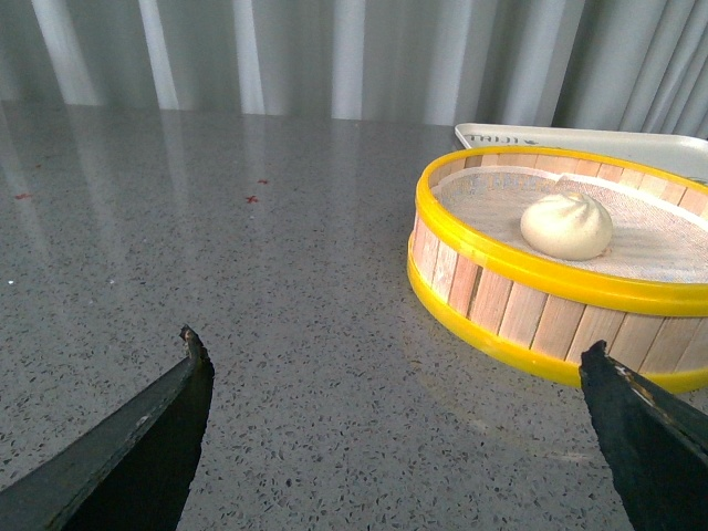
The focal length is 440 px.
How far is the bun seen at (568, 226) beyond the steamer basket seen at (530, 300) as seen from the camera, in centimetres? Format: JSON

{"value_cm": 6.1}

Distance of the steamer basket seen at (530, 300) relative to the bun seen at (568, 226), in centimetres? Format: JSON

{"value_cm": 9.0}

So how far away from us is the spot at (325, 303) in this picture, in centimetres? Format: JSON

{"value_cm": 28.6}

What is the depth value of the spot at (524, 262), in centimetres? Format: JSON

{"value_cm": 21.7}

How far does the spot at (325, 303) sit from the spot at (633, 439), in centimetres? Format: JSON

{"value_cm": 21.5}

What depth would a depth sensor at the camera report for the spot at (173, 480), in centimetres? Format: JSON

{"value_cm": 8.2}

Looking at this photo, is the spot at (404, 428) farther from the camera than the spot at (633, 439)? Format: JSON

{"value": true}

